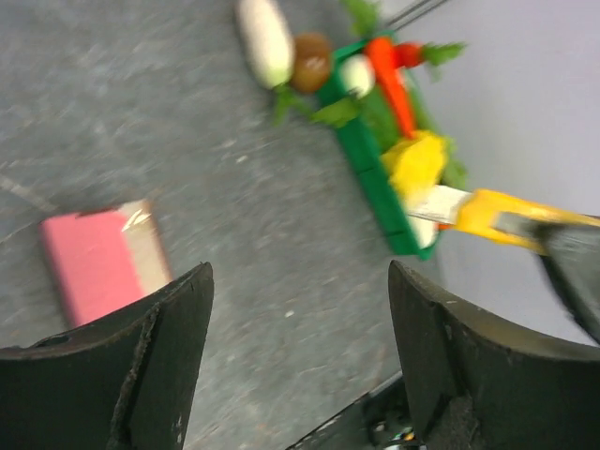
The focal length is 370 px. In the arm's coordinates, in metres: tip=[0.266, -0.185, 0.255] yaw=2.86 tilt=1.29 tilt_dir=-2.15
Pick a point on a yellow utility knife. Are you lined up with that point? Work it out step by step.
Yellow utility knife: pixel (501, 217)
Where the gripper would land if lowered vertically: (103, 308)
Offset right in the image: about 0.076 m
Offset up in the image: about 0.027 m
Image right, in the arm's axes = (cos(yaw), sin(yaw)) = (cos(2.86), sin(2.86)) = (-0.961, 0.278)
Image up, in the arm's axes = (-sin(yaw), cos(yaw)) = (-0.278, -0.961)
Move = offset right * image right + offset up * image up = 0.076 * (-0.961, 0.278) + 0.027 * (-0.278, -0.961) = (-0.081, -0.005) m
Target = tip + move = (0.266, -0.185) + (-0.081, -0.005) = (0.185, -0.190) m
Length of the move = sqrt((-0.081)^2 + (-0.005)^2) = 0.081 m
Lined up (within 0.02 m)? 0.081 >= 0.02, so no
